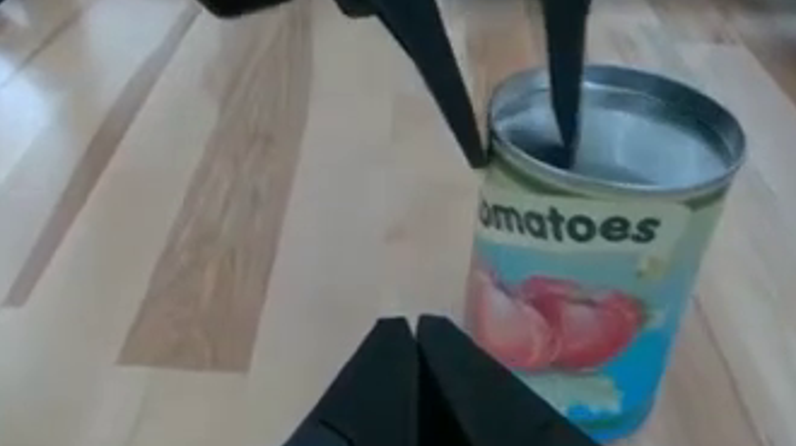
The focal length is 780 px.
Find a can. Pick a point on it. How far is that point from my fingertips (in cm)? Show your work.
Where the fingertips would meet: at (401, 354), depth ≈ 10.9 cm
Can: at (594, 230), depth ≈ 19.0 cm
Ahead = object depth - fingertip depth = 19.0 - 10.9 = 8.1 cm
Right of the fingertips ≈ 5.5 cm
Down from the fingertips ≈ -1.6 cm
Total distance = √(ahead² + right² + down²) = √(8.1² + 5.5² + (-1.6)²) = 9.9 cm
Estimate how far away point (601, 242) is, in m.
0.192
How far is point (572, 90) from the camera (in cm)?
19.8
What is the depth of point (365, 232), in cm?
33.1
